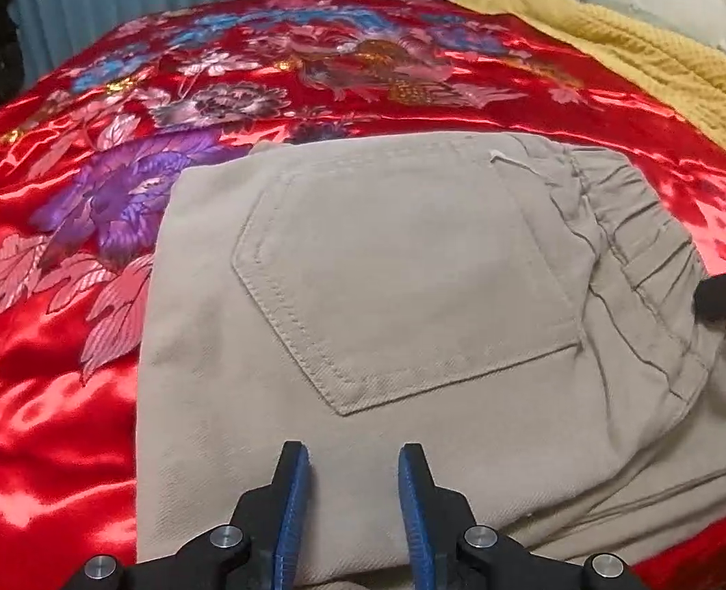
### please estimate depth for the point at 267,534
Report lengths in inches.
2.9in

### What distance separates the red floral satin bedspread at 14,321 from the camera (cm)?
17.4cm

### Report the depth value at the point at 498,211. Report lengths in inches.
7.2in

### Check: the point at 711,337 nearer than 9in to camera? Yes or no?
yes

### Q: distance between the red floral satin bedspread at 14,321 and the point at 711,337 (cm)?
35.4cm

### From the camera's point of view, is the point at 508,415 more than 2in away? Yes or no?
yes

